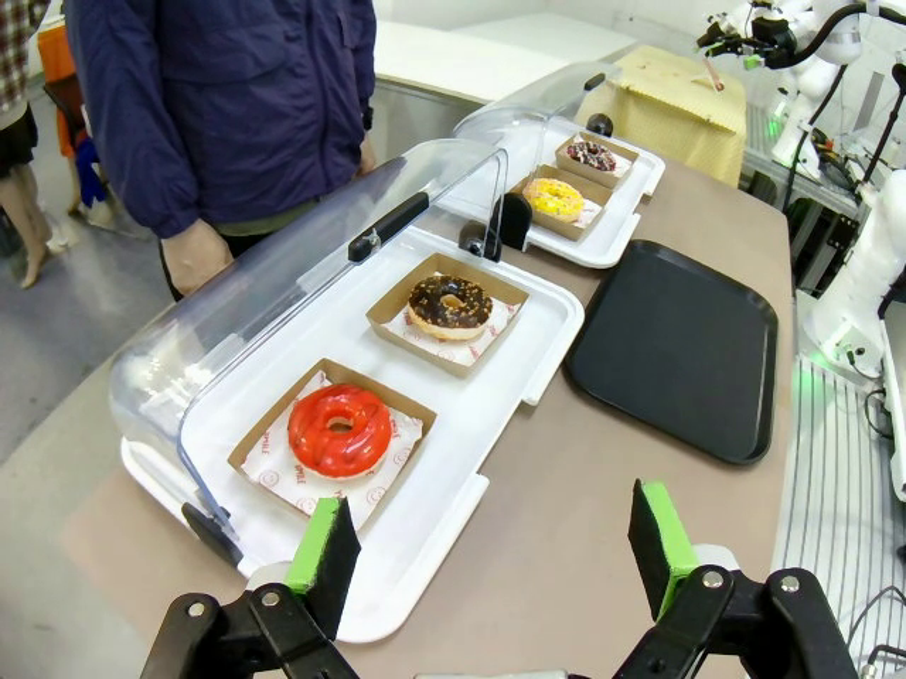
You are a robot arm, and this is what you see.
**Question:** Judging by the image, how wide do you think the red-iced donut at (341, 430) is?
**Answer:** 90mm

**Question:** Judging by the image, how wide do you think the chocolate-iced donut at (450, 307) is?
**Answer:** 89mm

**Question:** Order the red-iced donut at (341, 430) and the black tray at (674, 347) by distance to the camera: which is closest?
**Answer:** the red-iced donut

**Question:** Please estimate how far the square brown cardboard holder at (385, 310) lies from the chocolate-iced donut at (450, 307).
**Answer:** 72mm

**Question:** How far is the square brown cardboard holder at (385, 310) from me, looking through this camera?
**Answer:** 560mm

